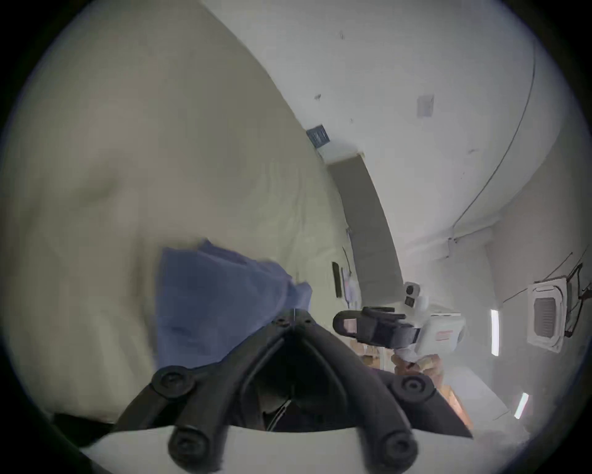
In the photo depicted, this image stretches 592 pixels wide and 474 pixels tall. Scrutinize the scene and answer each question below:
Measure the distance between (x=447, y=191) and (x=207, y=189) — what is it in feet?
9.909

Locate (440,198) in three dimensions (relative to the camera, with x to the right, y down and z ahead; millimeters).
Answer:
(2289, -620, 2125)

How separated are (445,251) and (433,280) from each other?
39.25 inches

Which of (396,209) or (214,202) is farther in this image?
(396,209)

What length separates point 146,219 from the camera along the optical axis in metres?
0.124

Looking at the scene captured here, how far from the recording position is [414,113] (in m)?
0.906

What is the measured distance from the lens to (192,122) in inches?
7.21

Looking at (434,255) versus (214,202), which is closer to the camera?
(214,202)

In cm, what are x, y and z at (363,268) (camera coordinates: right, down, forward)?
(40.9, 18.9, 100.5)

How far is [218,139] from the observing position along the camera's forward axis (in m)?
0.233

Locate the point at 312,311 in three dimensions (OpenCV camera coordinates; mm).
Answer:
(41, 184, 411)

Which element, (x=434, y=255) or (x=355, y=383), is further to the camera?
(x=434, y=255)

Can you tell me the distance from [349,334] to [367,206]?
3.391 ft

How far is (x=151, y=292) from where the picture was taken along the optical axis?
0.113 meters

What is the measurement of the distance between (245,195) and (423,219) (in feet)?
11.920

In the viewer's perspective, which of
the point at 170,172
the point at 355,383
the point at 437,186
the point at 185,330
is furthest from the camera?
the point at 437,186

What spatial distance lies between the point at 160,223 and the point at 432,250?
5.901 m

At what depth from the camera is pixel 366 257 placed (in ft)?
3.348

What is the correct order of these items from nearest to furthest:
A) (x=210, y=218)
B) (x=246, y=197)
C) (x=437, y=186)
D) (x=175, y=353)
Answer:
(x=175, y=353)
(x=210, y=218)
(x=246, y=197)
(x=437, y=186)

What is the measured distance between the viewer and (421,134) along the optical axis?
1.095 metres

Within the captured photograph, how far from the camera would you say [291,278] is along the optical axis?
0.357 metres

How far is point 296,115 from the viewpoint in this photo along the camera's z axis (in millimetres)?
978

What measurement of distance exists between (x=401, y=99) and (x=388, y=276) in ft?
4.008
